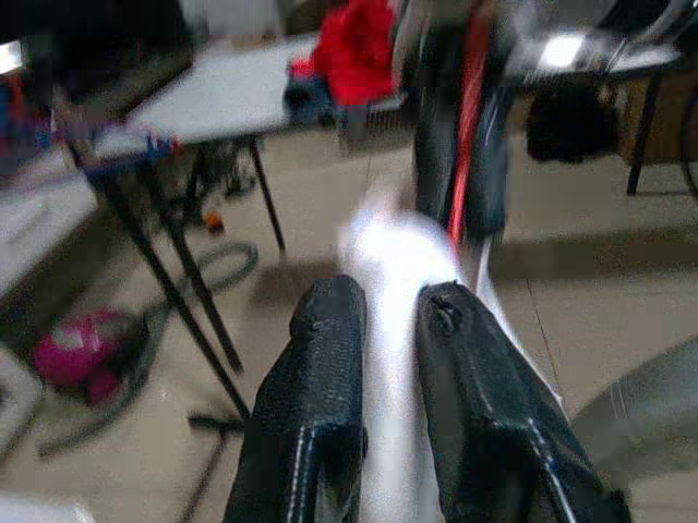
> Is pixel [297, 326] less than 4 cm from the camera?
No
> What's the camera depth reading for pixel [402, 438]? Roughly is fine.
The camera is 9 cm from pixel [402, 438].
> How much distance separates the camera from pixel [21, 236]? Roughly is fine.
120 cm or so.
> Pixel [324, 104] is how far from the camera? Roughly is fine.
Looks like 77 cm.
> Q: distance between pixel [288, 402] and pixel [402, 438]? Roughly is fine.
Close to 4 cm.
